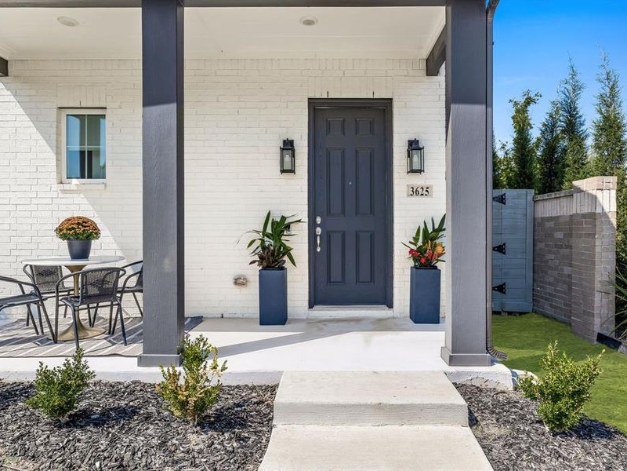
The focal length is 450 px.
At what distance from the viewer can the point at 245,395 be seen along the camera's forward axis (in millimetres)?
2836

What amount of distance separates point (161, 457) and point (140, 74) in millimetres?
4195

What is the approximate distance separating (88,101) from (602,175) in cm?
591

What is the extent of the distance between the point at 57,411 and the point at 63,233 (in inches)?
79.4

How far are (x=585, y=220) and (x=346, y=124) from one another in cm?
265

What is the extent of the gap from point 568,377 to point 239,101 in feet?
13.3

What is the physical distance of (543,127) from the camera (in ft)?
22.0

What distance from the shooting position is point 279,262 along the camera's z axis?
15.1 feet

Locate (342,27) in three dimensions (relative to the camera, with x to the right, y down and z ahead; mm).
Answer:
(279, -1954, 4259)

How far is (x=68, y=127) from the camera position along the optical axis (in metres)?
5.11

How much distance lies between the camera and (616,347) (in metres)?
4.06

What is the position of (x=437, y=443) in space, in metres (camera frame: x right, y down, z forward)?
(0.62, 1.04, 2.26)

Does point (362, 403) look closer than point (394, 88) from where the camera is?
Yes

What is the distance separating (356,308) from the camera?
4976 millimetres

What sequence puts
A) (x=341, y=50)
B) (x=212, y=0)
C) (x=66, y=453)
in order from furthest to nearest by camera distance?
1. (x=341, y=50)
2. (x=212, y=0)
3. (x=66, y=453)

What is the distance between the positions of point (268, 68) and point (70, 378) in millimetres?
3691

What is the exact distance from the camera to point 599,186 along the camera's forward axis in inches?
171

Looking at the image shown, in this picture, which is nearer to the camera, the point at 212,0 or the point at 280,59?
the point at 212,0

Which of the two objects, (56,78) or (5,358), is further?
(56,78)

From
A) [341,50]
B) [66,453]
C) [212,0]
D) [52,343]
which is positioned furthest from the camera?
[341,50]

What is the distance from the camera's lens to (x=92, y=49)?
479 centimetres

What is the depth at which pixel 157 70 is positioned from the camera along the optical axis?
3.14 meters

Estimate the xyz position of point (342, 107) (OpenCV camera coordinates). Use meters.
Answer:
(0.33, -1.41, 5.01)
